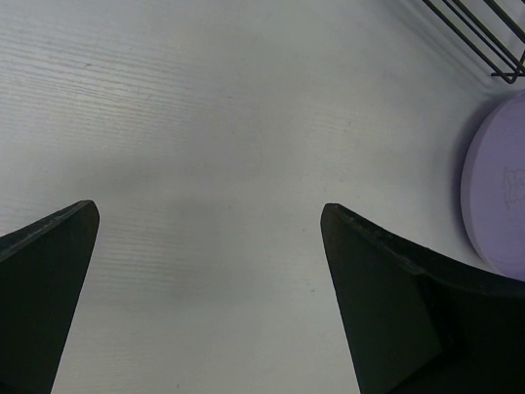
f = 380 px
What forward distance along the tool axis separates the fingertips from the lilac plate at x=505, y=184?
A) 6.7 cm B) 14.6 cm C) 3.1 cm D) 31.8 cm
Answer: B
I'm aiming for the lilac plate at x=505, y=184: left or right from here?
A) right B) left
Answer: A
